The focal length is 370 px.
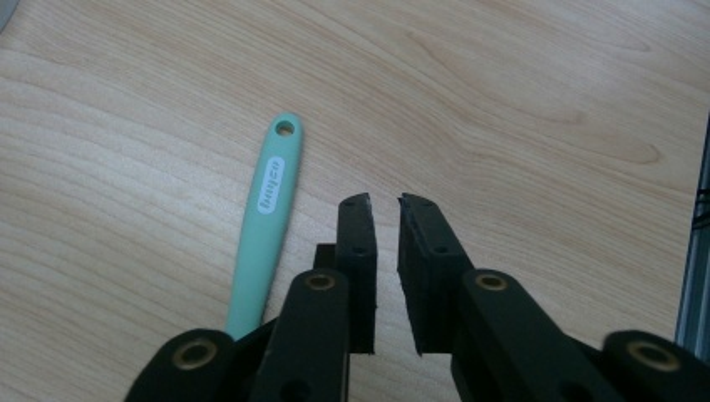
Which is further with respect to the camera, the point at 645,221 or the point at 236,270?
the point at 645,221

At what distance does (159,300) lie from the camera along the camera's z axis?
0.137 metres

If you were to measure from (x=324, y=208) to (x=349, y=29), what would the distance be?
93 millimetres

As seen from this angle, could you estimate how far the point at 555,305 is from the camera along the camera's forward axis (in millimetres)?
153

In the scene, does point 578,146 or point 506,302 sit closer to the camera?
point 506,302

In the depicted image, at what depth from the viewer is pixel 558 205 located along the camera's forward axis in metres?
0.167

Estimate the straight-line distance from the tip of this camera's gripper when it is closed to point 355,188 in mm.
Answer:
48

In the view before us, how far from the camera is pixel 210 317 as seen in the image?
0.137 m

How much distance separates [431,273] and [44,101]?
0.178 meters

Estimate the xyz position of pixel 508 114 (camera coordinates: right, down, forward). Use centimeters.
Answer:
(7.5, -4.2, 17.7)

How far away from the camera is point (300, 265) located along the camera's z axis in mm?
147

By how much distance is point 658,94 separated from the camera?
0.627ft

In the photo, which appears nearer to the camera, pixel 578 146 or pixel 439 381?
pixel 439 381

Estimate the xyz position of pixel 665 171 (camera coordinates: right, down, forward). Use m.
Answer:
(0.154, -0.014, 0.178)

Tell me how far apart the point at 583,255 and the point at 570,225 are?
0.014 metres

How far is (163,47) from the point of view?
16.8cm

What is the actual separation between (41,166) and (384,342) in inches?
6.12

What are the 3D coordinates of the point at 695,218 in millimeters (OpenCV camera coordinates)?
(169, 9, 179)

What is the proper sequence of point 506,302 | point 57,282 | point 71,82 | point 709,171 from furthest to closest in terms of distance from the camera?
1. point 709,171
2. point 71,82
3. point 57,282
4. point 506,302

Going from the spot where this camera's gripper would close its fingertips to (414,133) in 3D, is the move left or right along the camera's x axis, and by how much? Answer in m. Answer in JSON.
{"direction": "right", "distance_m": 0.019}

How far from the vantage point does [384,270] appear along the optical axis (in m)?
0.145

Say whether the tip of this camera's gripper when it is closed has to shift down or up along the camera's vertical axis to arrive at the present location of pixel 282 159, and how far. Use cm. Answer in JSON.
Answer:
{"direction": "up", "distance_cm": 2.3}

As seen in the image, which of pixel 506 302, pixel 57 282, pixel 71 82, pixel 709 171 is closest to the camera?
pixel 506 302

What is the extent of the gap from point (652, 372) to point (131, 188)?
0.167 m

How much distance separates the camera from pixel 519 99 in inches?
7.10

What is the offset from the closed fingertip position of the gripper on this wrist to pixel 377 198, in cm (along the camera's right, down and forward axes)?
(0.1, -0.7, 4.5)
